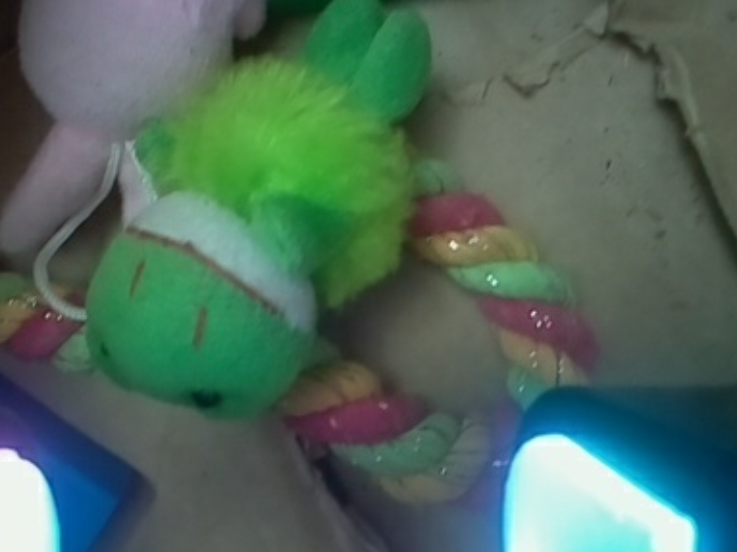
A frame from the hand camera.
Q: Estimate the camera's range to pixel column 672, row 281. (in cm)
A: around 14.4 cm
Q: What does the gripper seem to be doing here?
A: It seems to be reaching toward soft toys, perhaps to pick one up.
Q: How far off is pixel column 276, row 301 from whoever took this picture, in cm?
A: around 8.9 cm
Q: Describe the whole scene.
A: A green plush toy with a fluffy lime-green body lies on a brownish cardboard-like surface, next to a pale pinkish plush toy. A twisted, glittery rope-like piece in pink, yellow and mint green curves around beside it. Two gripper fingers with bright glowing patches show at the bottom corners, and the surface has a torn area at the upper right.
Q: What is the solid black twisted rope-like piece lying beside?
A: The twisted piece isn't solid black but pink, yellow and mint green, and it lies beside a green plush toy.
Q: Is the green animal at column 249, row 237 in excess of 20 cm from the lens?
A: nope
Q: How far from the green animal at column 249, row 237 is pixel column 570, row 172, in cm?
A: around 8.2 cm
